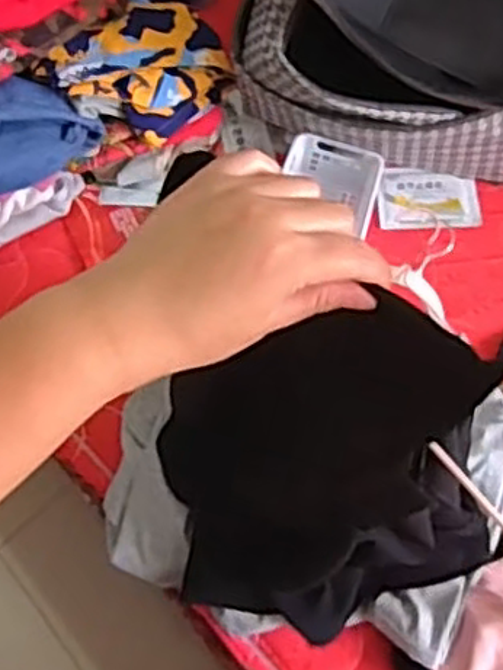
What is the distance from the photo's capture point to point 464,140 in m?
1.11

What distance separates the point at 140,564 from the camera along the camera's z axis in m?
1.03

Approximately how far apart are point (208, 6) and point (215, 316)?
108.3 centimetres

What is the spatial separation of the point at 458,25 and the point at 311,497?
610 millimetres

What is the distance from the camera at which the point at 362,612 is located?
3.263 ft

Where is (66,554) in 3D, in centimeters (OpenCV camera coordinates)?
(-29.7, 33.8, 151.1)

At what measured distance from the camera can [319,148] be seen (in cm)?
120.7

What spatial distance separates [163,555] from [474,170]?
624 millimetres

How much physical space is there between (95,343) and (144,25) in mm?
895

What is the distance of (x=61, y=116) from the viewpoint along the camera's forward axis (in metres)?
1.13

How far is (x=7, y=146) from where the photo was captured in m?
1.11

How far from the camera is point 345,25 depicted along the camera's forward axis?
3.105ft

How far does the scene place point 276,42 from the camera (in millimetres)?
1041

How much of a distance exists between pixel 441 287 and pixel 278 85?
1.094ft

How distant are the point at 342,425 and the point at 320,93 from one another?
15.38 inches

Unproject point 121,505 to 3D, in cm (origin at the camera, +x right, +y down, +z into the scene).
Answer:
(-14.6, 18.3, 104.9)

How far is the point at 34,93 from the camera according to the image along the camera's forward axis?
1.13 m

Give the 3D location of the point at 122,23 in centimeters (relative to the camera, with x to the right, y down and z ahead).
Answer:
(-17.5, -42.1, 115.9)
